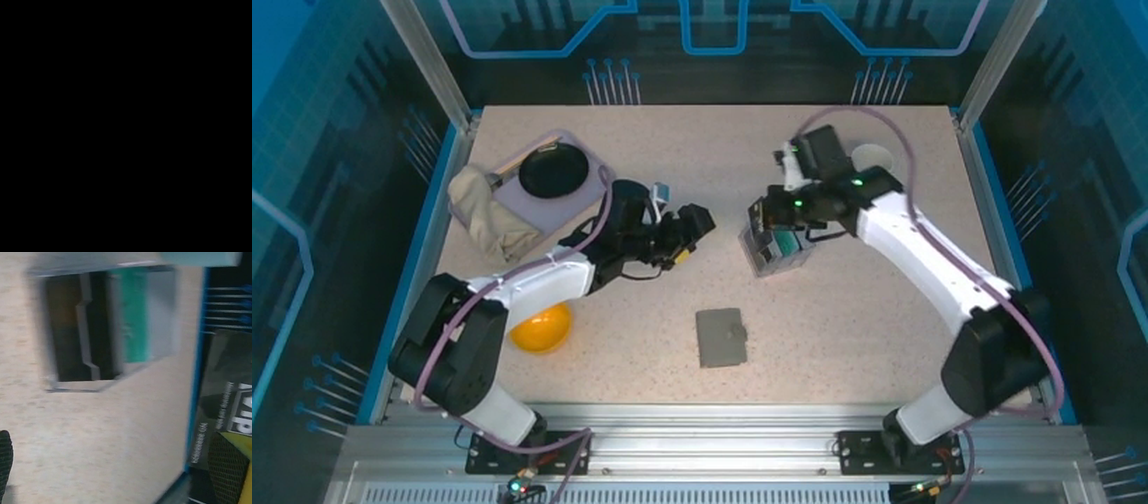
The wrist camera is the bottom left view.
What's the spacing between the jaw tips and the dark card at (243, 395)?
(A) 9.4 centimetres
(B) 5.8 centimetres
A
